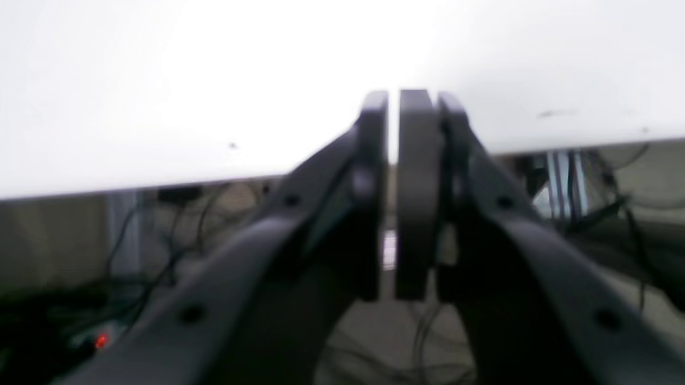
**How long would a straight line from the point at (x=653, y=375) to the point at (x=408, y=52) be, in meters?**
About 0.130 meters.

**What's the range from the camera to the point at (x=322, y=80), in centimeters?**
About 17.1 centimeters.

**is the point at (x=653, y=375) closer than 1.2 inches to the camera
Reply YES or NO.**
NO.

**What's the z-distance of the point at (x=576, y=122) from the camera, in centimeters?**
About 15.1 centimeters.

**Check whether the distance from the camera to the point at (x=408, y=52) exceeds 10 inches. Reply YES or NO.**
NO.

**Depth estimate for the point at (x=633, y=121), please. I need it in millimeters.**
About 147 millimeters.

